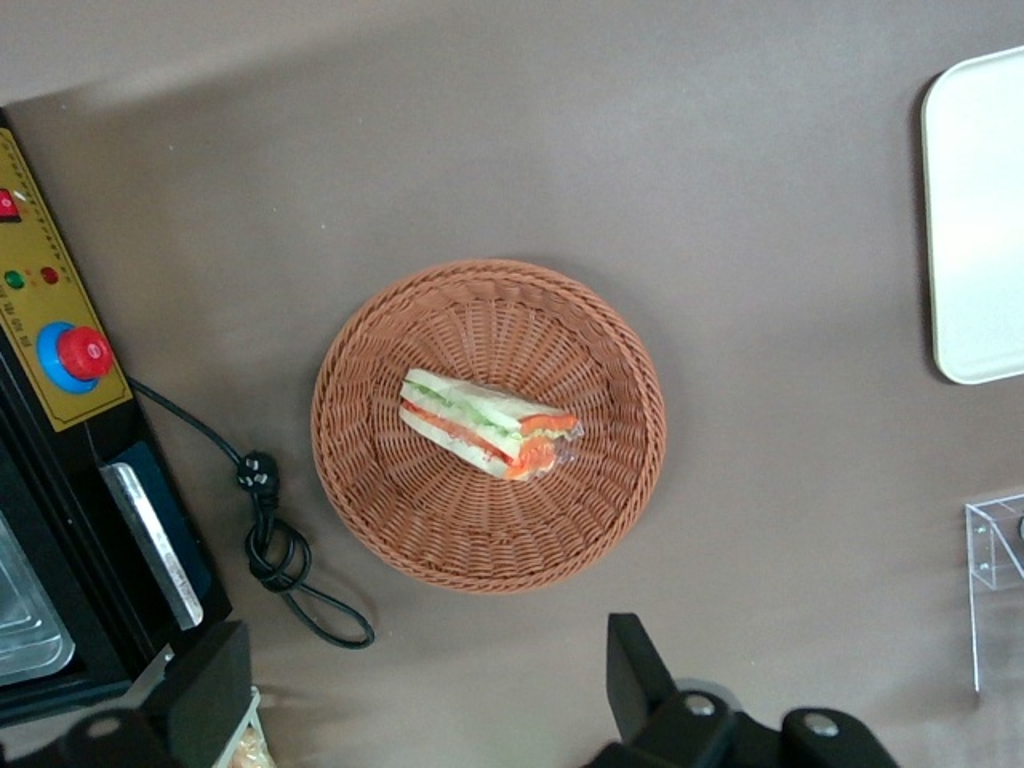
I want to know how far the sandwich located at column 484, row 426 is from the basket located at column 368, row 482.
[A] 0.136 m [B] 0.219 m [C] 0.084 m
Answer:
[A] 0.136 m
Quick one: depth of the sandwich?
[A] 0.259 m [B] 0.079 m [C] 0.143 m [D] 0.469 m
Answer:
[D] 0.469 m
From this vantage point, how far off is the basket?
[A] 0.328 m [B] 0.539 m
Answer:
[B] 0.539 m
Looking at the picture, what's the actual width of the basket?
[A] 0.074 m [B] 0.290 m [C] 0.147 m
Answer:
[B] 0.290 m
